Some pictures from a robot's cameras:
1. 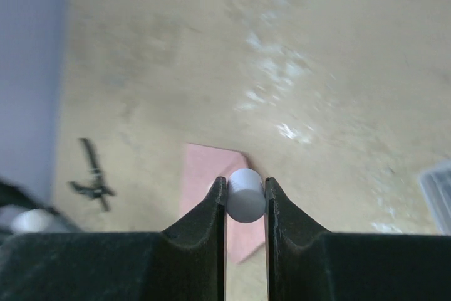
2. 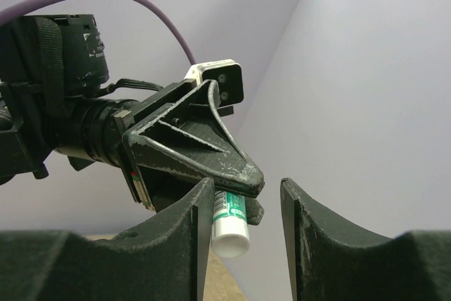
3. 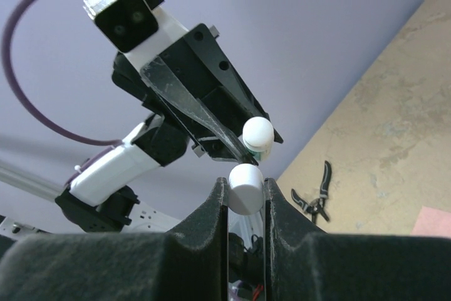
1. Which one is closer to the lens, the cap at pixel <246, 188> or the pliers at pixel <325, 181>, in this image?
The cap.
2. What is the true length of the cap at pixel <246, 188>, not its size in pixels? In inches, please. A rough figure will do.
1 in.
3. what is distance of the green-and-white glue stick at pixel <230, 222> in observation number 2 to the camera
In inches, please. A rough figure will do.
5 in.
